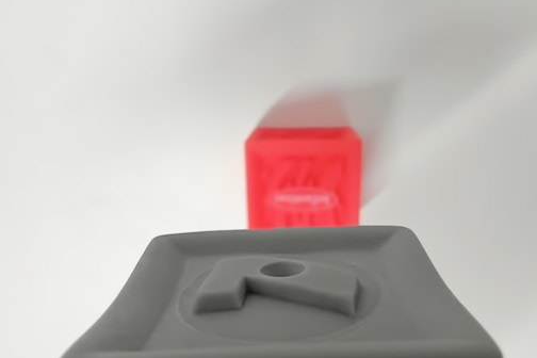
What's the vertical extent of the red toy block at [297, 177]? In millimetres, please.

54 mm

